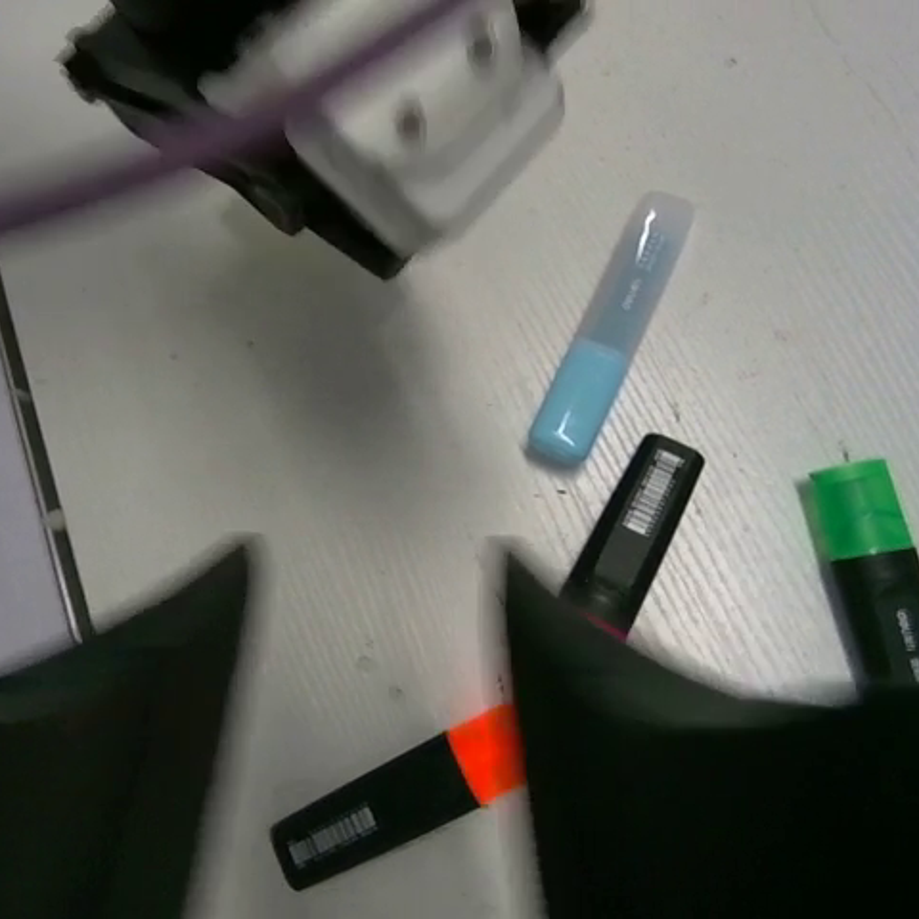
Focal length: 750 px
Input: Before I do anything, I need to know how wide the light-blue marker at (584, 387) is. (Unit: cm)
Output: 2.4
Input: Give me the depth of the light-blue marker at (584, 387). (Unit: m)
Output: 0.280
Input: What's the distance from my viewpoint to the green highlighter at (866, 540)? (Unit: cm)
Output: 25.4
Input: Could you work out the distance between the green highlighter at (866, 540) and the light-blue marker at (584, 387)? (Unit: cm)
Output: 10.9
